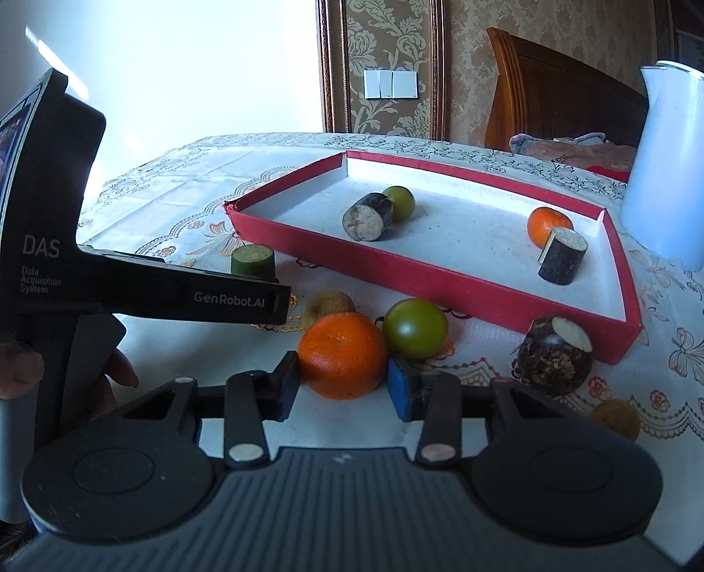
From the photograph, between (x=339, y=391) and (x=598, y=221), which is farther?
(x=598, y=221)

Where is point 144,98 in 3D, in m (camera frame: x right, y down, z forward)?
(-0.573, -0.522, 0.719)

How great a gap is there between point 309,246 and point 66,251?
0.553 ft

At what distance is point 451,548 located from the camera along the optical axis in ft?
0.107

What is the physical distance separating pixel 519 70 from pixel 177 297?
126.2 centimetres

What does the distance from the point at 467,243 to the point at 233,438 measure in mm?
245

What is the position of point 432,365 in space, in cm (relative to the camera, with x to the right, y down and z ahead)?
(4.8, 4.7, 16.6)

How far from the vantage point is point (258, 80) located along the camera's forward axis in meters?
0.779

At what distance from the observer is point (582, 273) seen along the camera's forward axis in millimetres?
218

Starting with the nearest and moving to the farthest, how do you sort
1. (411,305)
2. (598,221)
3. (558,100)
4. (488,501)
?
(488,501) → (411,305) → (598,221) → (558,100)

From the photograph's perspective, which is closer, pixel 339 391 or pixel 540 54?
pixel 339 391

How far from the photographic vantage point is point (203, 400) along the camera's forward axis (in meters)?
0.083

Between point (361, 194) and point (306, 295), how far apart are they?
0.171 m

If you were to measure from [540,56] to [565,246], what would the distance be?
1.257m

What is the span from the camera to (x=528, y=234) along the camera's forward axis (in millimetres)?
256

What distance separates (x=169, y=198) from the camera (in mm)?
396

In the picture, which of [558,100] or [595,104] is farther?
[595,104]

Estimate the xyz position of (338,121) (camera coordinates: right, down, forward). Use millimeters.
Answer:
(-11, -446, 863)

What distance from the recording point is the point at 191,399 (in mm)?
76

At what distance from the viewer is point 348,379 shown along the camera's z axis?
12.0 centimetres

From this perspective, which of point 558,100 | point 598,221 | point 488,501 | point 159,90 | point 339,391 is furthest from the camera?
point 558,100

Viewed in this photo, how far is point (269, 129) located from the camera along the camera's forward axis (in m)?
0.871

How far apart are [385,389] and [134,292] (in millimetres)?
122
